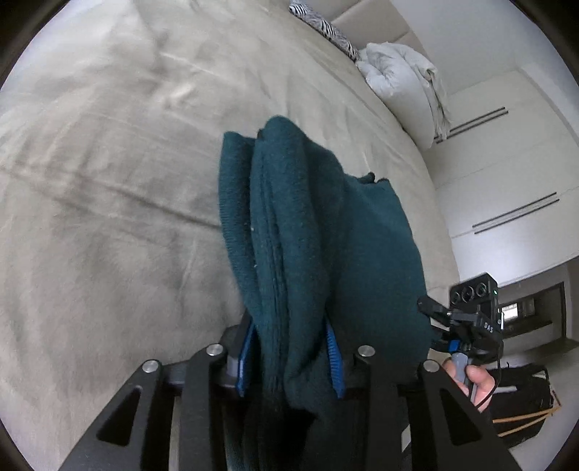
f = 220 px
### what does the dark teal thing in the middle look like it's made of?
it looks like a soft fabric, maybe fleece or a knit.

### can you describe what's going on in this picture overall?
a dark teal piece of clothing is lying bunched and partly folded on a beige sheet, with black gripper jaws reaching in from the bottom. on the right, a hand is holding another black gripper-like device by the edge of the cloth. there's white furniture with long handles in the background.

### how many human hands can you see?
just one hand is visible, over at the right side.

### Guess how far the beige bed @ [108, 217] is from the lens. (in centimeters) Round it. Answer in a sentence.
The beige bed @ [108, 217] sits about 8 centimetres away.

